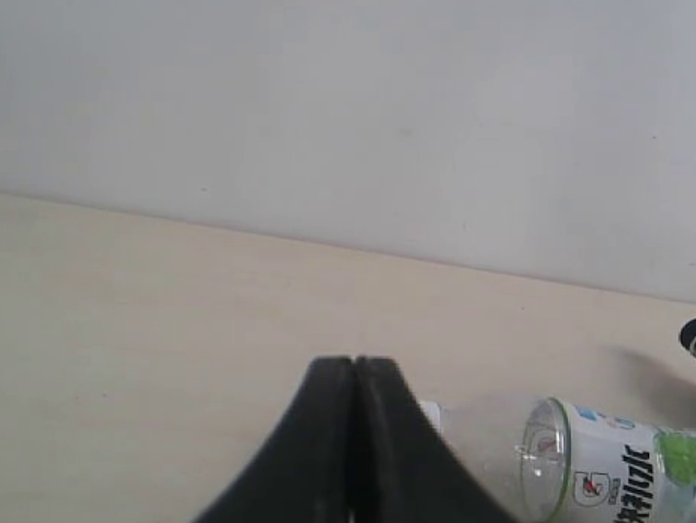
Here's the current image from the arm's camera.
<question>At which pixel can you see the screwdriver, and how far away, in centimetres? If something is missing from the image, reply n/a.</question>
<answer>n/a</answer>
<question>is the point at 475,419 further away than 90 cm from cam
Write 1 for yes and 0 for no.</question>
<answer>0</answer>
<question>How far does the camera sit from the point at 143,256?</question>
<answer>roughly 61.4 cm</answer>
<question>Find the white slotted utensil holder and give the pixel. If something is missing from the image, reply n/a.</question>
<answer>n/a</answer>
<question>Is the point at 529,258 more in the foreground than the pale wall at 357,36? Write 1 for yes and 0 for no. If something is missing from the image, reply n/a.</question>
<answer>0</answer>
